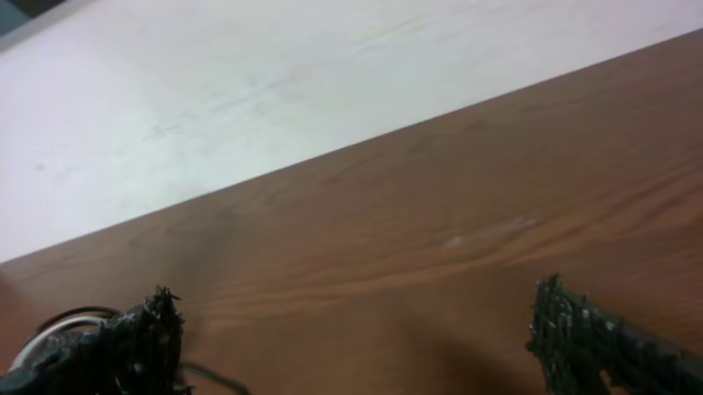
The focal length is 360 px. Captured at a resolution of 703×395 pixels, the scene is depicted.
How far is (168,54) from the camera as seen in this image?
554 millimetres

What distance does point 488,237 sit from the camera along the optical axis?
0.327 m

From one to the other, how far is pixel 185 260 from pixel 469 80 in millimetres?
508

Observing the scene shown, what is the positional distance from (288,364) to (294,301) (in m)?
0.069

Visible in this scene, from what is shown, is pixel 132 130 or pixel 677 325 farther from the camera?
pixel 132 130

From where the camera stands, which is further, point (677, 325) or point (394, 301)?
point (394, 301)

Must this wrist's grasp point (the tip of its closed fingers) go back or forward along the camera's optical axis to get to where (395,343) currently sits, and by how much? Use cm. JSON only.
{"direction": "forward", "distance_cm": 18.2}

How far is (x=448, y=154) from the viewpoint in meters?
0.475

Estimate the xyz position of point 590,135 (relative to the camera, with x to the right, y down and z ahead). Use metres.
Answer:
(0.268, -0.066, 0.391)

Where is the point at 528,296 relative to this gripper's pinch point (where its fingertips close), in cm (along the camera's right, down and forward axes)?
(13.5, 4.1, 17.0)

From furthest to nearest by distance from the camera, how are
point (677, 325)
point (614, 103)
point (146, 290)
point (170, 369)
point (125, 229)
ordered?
point (125, 229) → point (146, 290) → point (614, 103) → point (677, 325) → point (170, 369)

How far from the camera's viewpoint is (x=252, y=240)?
1.608ft

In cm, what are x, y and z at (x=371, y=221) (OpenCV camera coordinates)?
(2.8, 3.0, 41.9)

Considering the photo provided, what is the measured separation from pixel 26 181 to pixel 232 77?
49.8 cm

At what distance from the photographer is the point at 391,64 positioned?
1.791 ft

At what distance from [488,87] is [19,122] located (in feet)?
2.664

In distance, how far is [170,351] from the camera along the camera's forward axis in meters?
0.094

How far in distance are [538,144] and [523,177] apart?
6.5 centimetres

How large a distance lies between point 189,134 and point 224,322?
1.237 ft

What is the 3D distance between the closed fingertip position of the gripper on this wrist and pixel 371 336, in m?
0.213

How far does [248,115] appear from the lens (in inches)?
23.69

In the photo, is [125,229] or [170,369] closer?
[170,369]

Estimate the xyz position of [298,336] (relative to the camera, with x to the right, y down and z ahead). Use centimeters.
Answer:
(-4.5, 12.8, 32.2)

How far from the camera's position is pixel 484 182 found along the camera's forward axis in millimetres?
394

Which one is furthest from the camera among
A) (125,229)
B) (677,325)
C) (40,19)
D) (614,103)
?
(125,229)

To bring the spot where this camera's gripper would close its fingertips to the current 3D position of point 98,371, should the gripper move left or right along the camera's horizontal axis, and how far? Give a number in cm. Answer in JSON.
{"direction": "left", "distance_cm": 4.9}

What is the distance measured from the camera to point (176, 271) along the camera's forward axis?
501 mm
